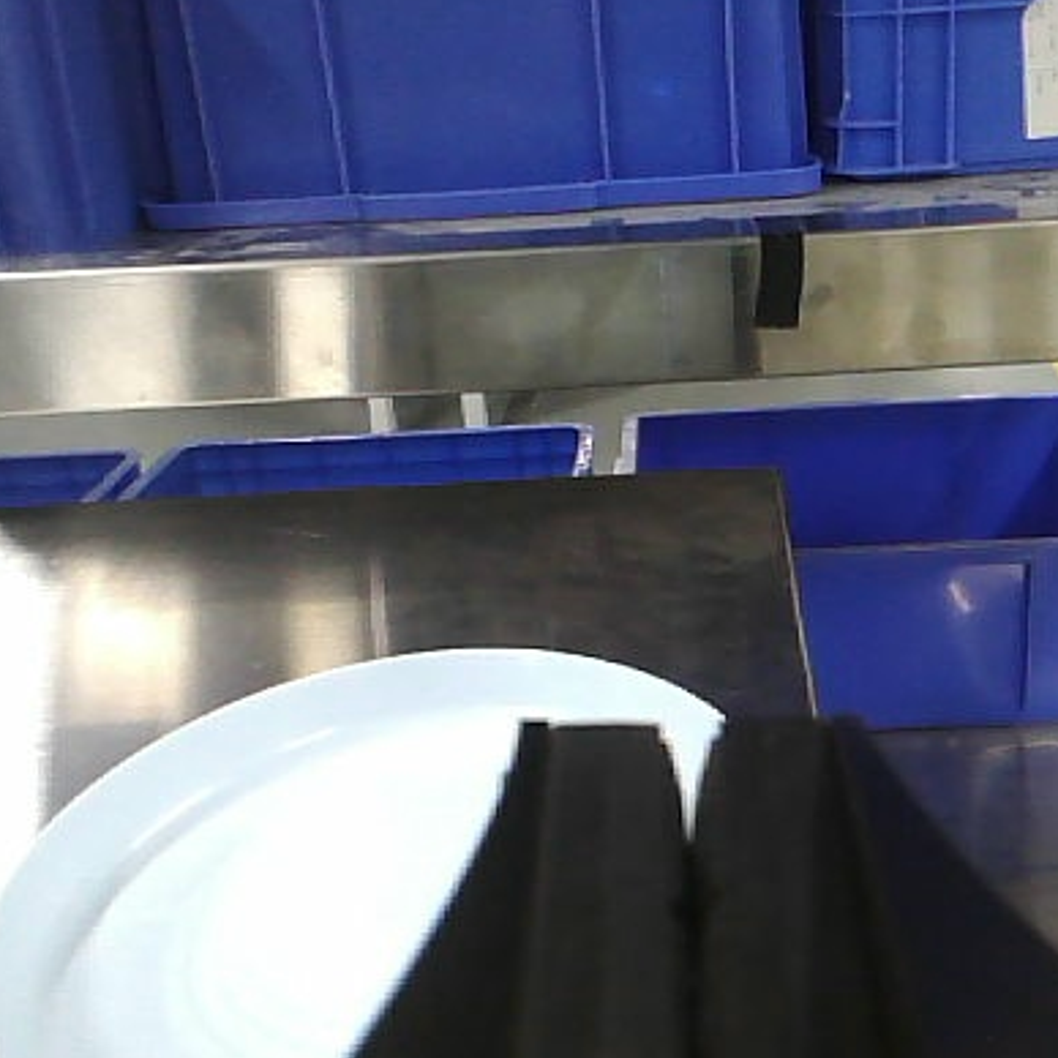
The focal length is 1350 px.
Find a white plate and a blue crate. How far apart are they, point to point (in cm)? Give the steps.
White plate: at (205, 928), depth ≈ 32.7 cm
Blue crate: at (999, 546), depth ≈ 106.8 cm
Offset across the image ≈ 36.9 cm
Depth offset = 106.8 − 32.7 = 74.1 cm
Distance = √(offset across the image² + depth offset²) = √(36.9² + 74.1²) = 82.8 cm
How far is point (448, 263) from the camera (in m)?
0.536
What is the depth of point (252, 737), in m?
0.371
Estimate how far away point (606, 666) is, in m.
0.390
